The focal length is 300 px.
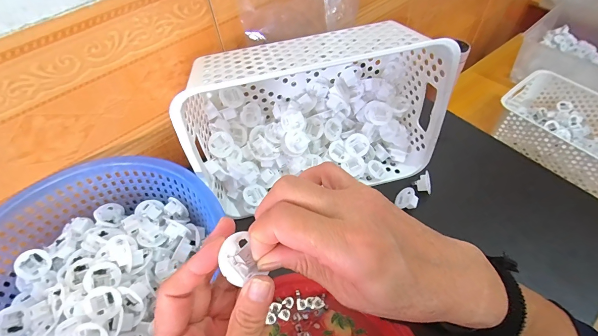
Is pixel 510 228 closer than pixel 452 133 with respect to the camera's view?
Yes

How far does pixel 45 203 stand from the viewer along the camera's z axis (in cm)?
35.7

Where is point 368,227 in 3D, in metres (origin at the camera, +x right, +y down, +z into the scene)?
(0.035, 0.030, 0.153)

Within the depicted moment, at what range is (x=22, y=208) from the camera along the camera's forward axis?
34.3cm

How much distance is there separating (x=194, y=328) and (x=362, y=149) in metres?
0.321

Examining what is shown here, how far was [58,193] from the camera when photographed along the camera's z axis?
361 millimetres

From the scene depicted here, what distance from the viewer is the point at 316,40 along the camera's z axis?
369 millimetres

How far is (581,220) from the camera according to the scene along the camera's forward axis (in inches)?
16.03

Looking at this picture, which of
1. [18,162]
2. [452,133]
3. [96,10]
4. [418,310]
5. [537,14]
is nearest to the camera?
[418,310]

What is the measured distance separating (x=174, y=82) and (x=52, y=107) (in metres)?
0.131

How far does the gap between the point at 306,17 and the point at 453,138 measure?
0.302 metres

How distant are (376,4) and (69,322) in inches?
26.47

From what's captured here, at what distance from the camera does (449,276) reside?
16.9cm

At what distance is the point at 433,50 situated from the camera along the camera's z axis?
354 mm

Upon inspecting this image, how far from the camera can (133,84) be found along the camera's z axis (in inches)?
14.23

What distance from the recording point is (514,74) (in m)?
0.953

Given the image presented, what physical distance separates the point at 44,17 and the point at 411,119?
435 millimetres

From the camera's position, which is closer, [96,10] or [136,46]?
[96,10]

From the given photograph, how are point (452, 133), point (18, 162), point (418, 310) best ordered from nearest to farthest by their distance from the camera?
point (418, 310) → point (18, 162) → point (452, 133)

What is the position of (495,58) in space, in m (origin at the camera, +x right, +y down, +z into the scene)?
(0.605, -0.338, 0.934)

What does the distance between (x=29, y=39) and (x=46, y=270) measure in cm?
25.2

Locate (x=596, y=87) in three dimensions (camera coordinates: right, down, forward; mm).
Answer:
(830, -226, 847)

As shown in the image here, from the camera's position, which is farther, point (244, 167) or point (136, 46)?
point (244, 167)
